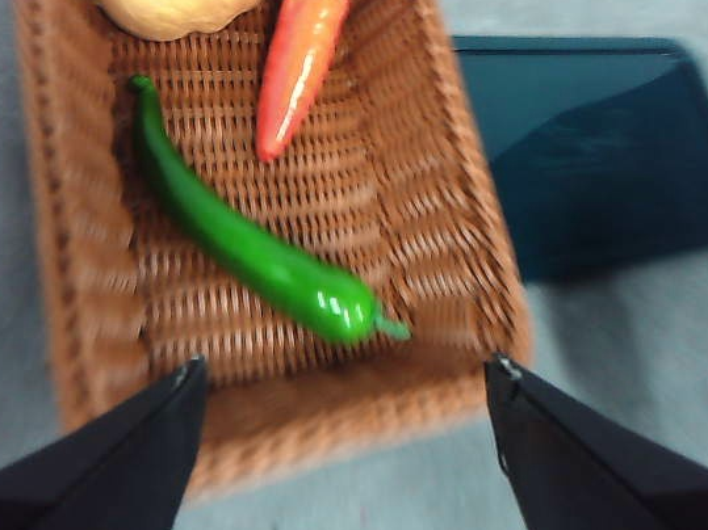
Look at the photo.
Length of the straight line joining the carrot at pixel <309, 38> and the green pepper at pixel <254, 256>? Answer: 0.116 m
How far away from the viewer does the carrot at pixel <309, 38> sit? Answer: 0.295 m
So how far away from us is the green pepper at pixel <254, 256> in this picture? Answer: 0.262 m
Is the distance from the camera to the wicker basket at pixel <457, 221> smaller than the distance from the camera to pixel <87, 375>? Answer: nope
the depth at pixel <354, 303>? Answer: 0.268 m
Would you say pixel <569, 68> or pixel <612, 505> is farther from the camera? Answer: pixel <569, 68>
